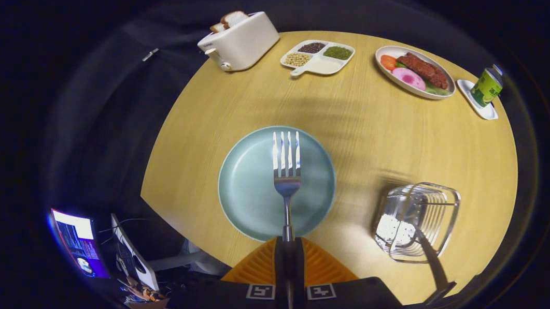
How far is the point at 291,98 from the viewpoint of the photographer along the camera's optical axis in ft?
1.09

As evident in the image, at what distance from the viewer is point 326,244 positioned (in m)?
0.23

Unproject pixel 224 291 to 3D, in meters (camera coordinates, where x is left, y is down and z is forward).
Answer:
(0.027, 0.073, 0.052)

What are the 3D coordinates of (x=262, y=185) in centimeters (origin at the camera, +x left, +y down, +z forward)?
(2.3, 6.0, 28.7)

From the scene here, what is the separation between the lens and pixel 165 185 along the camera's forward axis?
0.42 metres

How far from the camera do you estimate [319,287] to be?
0.180ft

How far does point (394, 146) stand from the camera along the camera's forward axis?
23.3 centimetres

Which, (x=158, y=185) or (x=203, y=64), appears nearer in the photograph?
(x=158, y=185)

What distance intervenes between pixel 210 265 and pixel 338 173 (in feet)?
5.12

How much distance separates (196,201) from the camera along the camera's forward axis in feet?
1.16

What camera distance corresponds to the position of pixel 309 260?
92 mm

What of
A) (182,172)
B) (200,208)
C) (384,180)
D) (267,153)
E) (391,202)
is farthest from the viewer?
(182,172)

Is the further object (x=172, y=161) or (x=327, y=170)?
(x=172, y=161)

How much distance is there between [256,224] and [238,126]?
23.1 cm

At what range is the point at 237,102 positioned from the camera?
38.1 centimetres

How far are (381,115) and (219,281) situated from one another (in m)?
0.33

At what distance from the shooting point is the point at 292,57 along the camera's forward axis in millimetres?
363

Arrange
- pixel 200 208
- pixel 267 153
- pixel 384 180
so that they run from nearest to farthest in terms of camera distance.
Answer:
pixel 384 180
pixel 267 153
pixel 200 208

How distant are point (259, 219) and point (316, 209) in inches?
3.88

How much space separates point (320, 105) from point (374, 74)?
0.16 m

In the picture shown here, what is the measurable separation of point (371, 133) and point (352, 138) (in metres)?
0.04

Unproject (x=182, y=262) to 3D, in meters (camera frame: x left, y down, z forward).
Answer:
(0.816, 0.977, 0.974)

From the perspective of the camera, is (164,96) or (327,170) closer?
(327,170)
